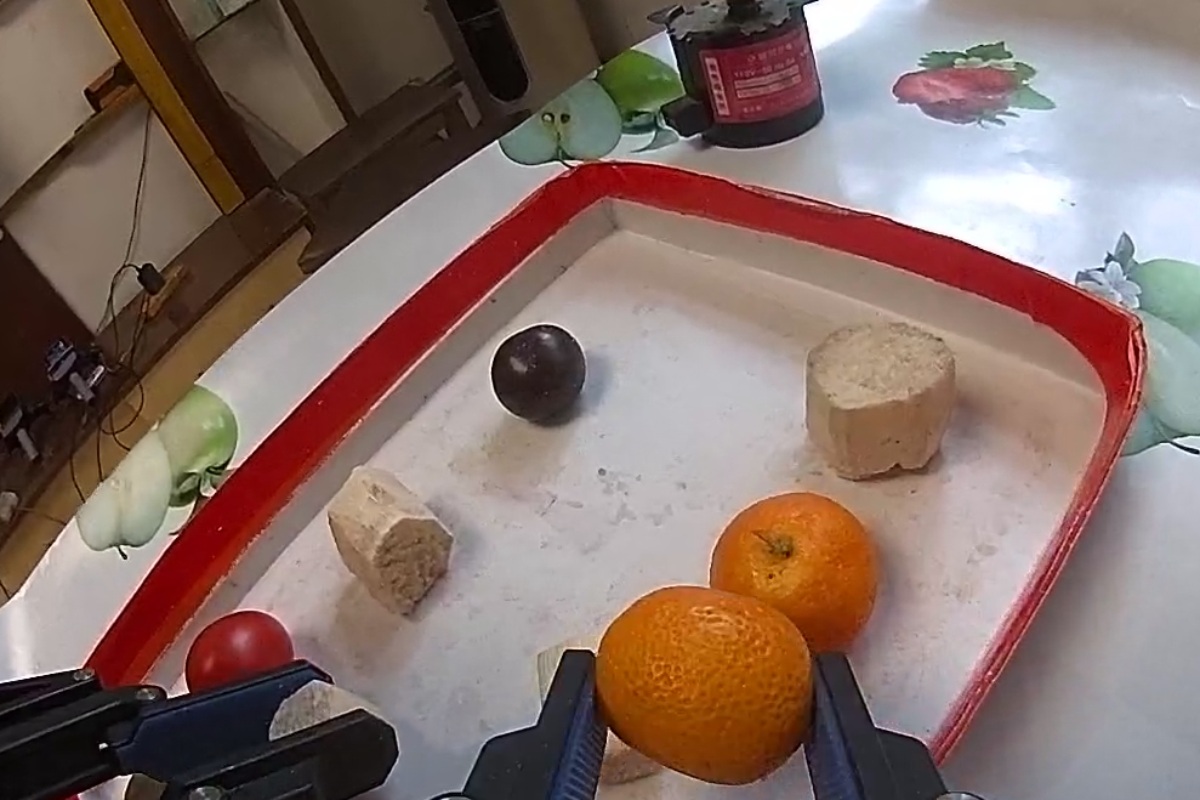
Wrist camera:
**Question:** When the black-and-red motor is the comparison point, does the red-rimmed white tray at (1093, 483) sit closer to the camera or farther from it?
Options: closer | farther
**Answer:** closer

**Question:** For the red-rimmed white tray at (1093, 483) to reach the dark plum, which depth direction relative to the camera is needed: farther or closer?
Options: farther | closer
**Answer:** farther

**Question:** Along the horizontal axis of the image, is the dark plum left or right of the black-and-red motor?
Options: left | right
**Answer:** left

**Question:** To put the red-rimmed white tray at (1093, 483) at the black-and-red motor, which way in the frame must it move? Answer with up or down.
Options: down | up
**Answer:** up

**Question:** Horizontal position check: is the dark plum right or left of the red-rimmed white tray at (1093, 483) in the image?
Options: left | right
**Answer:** left

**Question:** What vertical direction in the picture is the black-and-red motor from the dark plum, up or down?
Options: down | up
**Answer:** up

